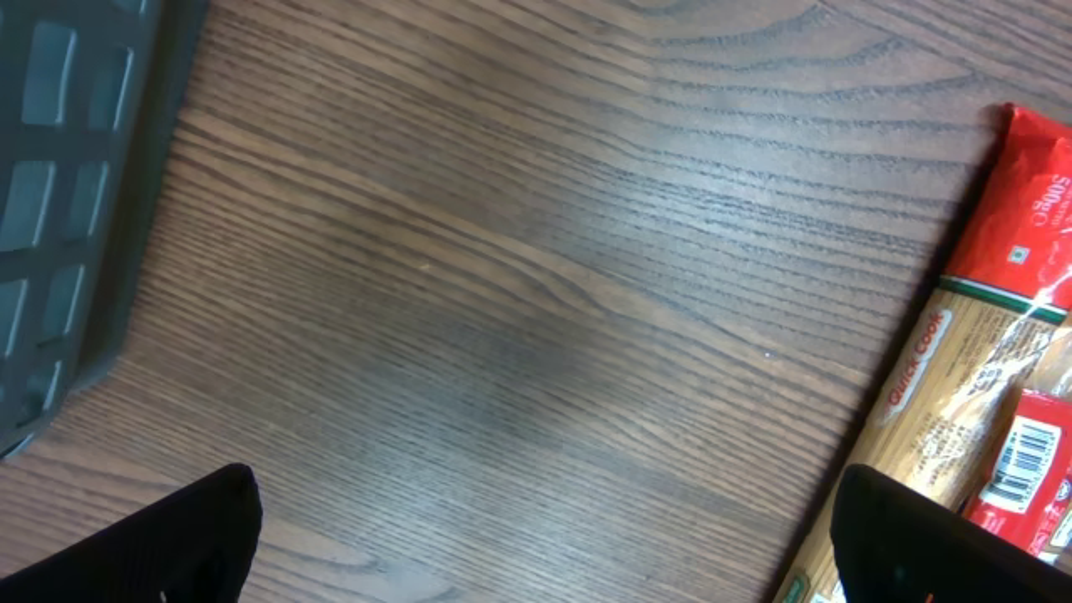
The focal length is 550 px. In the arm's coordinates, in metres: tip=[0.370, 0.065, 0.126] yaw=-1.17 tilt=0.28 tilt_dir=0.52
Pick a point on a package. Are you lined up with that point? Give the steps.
Package: pixel (995, 310)
Going straight down, the gripper lands at: (546, 328)
Error right in the image ≈ 0.164 m
Error up in the image ≈ 0.014 m
Image right, in the arm's axes = (cos(yaw), sin(yaw)) = (cos(-1.17), sin(-1.17)) = (0.390, -0.921)
Image up, in the arm's axes = (-sin(yaw), cos(yaw)) = (0.921, 0.390)
Move = error right · image right + error up · image up = 0.164 · (0.390, -0.921) + 0.014 · (0.921, 0.390) = (0.077, -0.146) m
Target = tip + move = (0.370, 0.065) + (0.077, -0.146) = (0.447, -0.081) m
Length of the move = √(0.077² + (-0.146)²) = 0.165 m
Lined up (within 0.02 m)? 0.165 ≥ 0.02, so no
